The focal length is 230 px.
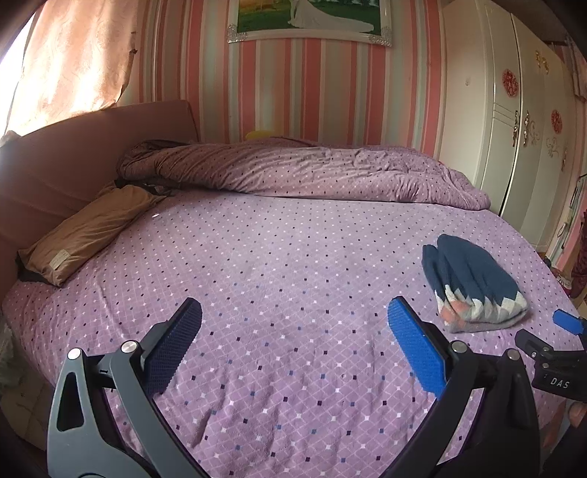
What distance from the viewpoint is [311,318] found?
0.44 meters

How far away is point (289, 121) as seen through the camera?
1700mm

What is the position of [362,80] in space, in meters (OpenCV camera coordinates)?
(0.549, -1.262, 1.438)

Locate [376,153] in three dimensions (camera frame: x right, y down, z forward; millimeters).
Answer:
(452, -465, 1124)

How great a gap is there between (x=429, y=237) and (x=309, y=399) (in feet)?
2.21

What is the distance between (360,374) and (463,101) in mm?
1906

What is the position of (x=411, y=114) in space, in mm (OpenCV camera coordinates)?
(993, -1042, 1519)

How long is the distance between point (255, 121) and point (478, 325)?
194.5 centimetres

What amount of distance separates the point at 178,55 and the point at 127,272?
6.614ft

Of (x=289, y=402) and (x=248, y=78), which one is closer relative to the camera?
(x=289, y=402)

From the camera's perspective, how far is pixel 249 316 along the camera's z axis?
43.1 centimetres

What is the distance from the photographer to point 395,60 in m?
1.29

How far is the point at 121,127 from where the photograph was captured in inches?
36.90

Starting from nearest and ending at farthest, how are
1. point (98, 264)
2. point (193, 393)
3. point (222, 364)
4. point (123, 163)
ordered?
point (193, 393)
point (222, 364)
point (98, 264)
point (123, 163)

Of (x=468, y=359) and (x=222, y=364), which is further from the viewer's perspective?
(x=222, y=364)

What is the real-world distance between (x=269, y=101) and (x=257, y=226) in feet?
4.53

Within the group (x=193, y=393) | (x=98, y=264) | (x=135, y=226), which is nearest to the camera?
(x=193, y=393)

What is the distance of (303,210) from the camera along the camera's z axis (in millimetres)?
863

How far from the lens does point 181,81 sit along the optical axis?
1525 mm

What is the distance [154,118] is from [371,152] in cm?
145.5

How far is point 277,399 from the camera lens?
0.947 feet

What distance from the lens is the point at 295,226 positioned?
762 mm
